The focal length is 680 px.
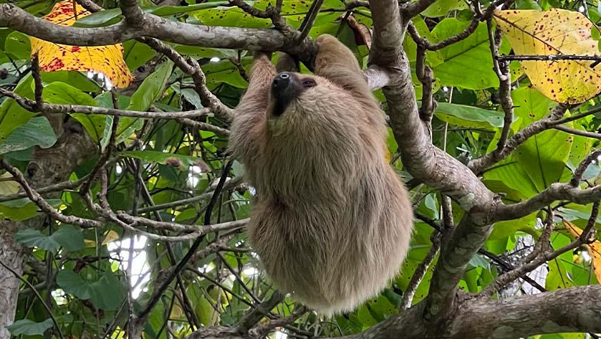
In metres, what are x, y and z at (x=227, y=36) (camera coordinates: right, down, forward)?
(-0.26, -0.48, 2.44)

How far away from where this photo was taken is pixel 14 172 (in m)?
2.63

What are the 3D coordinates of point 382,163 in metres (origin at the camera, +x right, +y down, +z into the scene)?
(0.38, -0.03, 3.17)

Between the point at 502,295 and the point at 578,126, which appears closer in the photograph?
the point at 578,126

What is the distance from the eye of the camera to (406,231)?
11.0 feet

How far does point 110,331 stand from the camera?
12.6 ft

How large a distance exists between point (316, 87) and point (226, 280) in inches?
165

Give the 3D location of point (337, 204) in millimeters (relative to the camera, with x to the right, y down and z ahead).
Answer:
(169, 162, 3129)

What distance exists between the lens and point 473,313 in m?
2.96

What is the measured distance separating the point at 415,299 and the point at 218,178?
163 cm

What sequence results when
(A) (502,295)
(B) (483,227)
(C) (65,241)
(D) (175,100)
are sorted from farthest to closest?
(A) (502,295), (D) (175,100), (C) (65,241), (B) (483,227)

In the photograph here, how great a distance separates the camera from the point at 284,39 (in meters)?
2.67

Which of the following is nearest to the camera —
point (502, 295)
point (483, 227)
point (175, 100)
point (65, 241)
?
point (483, 227)

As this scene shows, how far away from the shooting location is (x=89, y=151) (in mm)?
4197

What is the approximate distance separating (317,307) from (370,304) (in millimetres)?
763

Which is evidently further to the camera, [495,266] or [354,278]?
[495,266]

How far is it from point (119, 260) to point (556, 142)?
7.76ft

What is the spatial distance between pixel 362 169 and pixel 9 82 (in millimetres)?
2440

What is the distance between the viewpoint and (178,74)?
379cm

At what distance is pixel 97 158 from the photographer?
4.30m

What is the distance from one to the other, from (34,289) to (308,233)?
5.09 feet

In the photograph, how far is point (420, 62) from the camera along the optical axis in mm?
2724
